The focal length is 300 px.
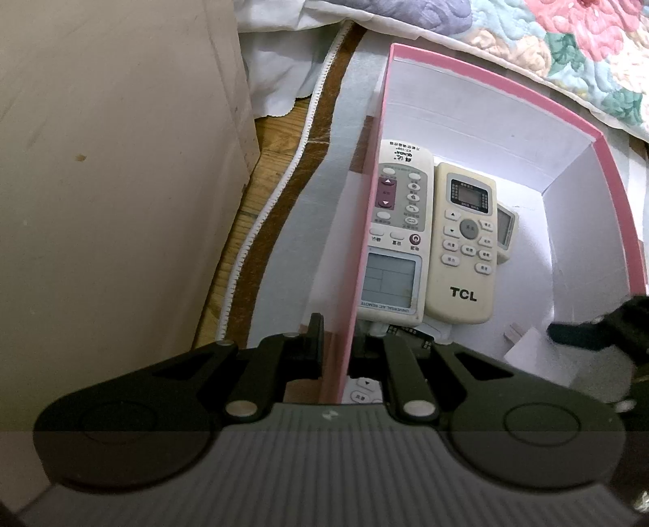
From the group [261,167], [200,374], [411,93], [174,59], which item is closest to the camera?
[200,374]

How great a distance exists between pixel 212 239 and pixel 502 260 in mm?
231

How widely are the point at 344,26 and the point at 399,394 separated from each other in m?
0.297

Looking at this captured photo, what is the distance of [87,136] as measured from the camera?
0.071 metres

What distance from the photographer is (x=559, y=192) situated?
237 mm

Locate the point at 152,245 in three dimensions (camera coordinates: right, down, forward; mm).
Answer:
(-83, -5, 131)

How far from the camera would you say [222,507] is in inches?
1.32

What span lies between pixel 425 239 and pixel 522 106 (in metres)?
0.140

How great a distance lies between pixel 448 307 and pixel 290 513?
0.178 m

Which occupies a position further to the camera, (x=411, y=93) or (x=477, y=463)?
(x=411, y=93)

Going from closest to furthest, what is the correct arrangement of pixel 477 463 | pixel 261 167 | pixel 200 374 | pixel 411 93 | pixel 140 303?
1. pixel 477 463
2. pixel 200 374
3. pixel 140 303
4. pixel 411 93
5. pixel 261 167

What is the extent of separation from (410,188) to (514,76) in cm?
20.3

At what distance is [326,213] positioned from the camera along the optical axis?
0.243 m

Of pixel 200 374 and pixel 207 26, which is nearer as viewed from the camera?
pixel 200 374

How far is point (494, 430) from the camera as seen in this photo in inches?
1.87

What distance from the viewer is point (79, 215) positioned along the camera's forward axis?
0.078 m

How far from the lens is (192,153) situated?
0.145m

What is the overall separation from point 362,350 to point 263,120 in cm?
26.0

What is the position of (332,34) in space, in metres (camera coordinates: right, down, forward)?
(0.008, -0.215, 0.241)

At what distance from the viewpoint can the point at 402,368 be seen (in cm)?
7.6

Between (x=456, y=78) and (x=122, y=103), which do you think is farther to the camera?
(x=456, y=78)

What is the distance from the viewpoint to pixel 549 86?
225 mm

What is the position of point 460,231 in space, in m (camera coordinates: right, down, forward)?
(0.100, -0.017, 0.207)
